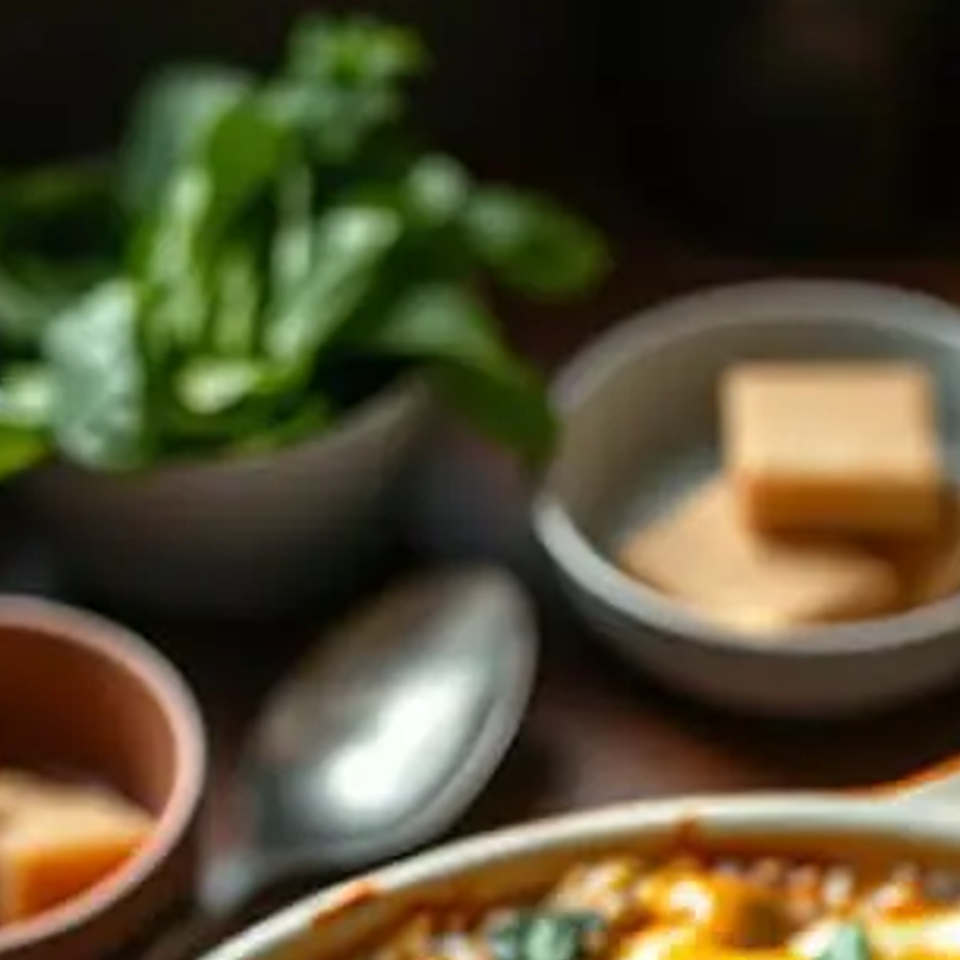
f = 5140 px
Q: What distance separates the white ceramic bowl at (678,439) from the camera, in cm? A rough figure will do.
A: Depth: 99 cm.
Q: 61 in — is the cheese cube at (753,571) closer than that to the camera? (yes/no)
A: Yes.
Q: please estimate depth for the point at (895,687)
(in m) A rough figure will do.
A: About 0.93 m.
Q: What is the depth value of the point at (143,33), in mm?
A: 995 mm.
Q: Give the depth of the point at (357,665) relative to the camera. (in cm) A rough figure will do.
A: Around 92 cm.
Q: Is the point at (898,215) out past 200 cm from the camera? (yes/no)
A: No.
